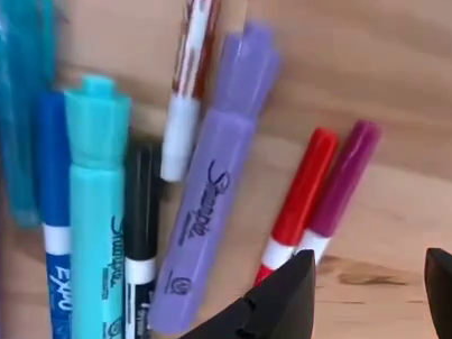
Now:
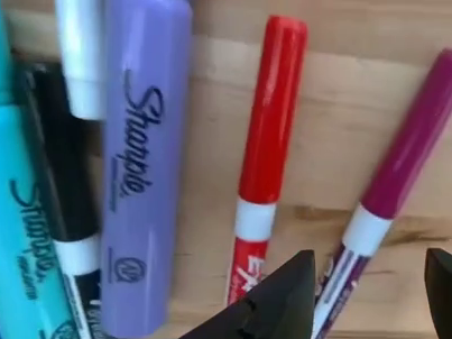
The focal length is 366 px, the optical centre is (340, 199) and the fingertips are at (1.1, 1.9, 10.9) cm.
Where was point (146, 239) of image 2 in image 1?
[195, 266]
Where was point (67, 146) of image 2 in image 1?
[152, 197]
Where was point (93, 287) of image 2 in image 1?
[145, 294]
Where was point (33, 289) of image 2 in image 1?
[106, 291]
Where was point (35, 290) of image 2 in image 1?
[107, 292]
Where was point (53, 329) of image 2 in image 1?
[111, 322]
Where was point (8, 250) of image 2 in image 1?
[99, 264]
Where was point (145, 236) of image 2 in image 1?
[195, 264]
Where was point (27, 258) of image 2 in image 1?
[108, 270]
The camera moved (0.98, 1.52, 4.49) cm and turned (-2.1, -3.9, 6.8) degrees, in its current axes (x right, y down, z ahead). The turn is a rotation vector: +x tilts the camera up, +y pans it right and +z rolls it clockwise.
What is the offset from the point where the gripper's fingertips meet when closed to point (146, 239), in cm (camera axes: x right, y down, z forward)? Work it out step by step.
Same point in image 1: (195, 266)
Lens distortion: small
Without the rotation = (195, 266) rotated by (2.1, 3.9, -6.8) degrees = (232, 266)
Disparity in x = 232 - 146 = 86 px
Pixels from centre = 232 - 340 = -108 px
Depth = (focal length × move right - pixels from centre × move ahead) / disparity = (366 × 0.98 - (-108) × 4.49) / 86 = (358.68 - (-484.92)) / 86 = 843.6 / 86 = 9.8 cm
Right of the camera = (x - centre x) × depth / focal length = (146 - 340) × 9.8 / 366 = -5.2 cm
Down from the camera = (y - centre y) × depth / focal length = (239 - 199) × 9.8 / 366 = 1.1 cm
Offset = (right, down, depth) - fingertips = (-5.2, 1.1, 9.8) - (1.1, 1.9, 10.9) = (-6.3, -0.8, -1.1) cm
Between the fingers? no
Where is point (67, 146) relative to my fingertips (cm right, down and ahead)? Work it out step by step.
Same point in image 1: (152, 197)
Lens distortion: small
Without the rotation = (152, 197) rotated by (2.1, 3.9, -6.8) degrees = (183, 204)
Disparity in x = 183 - 67 = 116 px
Pixels from centre = 183 - 340 = -157 px
Depth = (focal length × move right - pixels from centre × move ahead) / disparity = (366 × 0.98 - (-157) × 4.49) / 116 = (358.68 - (-704.93)) / 116 = 1063.61 / 116 = 9.2 cm
Right of the camera = (x - centre x) × depth / focal length = (67 - 340) × 9.2 / 366 = -6.9 cm
Down from the camera = (y - centre y) × depth / focal length = (146 - 199) × 9.2 / 366 = -1.3 cm
Offset = (right, down, depth) - fingertips = (-6.9, -1.3, 9.2) - (1.1, 1.9, 10.9) = (-8.0, -3.2, -1.7) cm
Between the fingers? no
